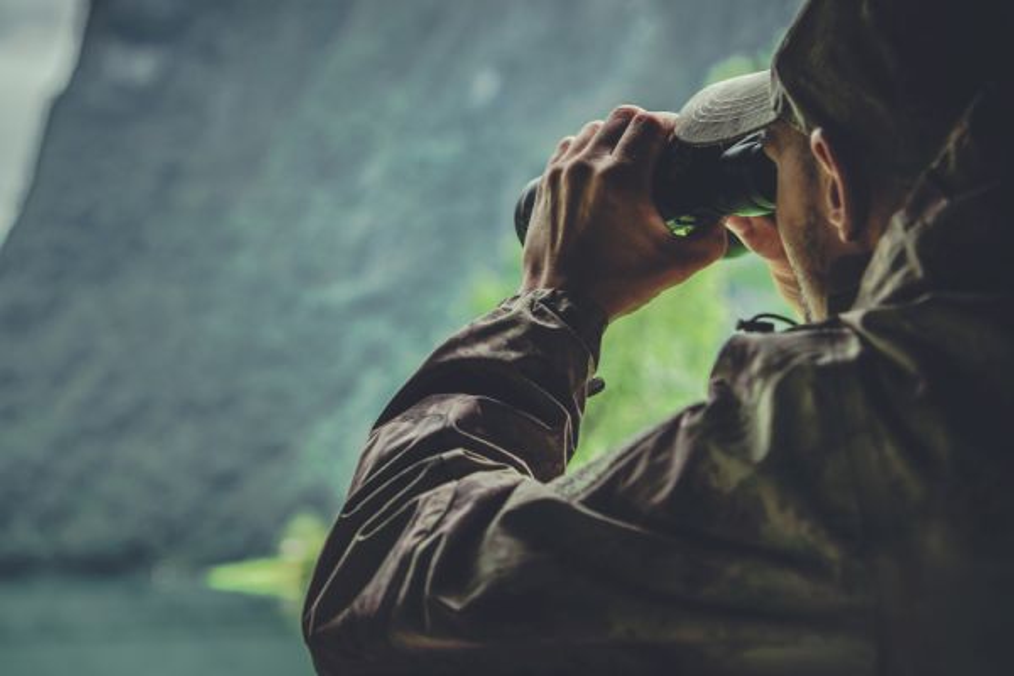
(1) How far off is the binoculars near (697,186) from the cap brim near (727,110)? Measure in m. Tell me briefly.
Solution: approx 0.05 meters
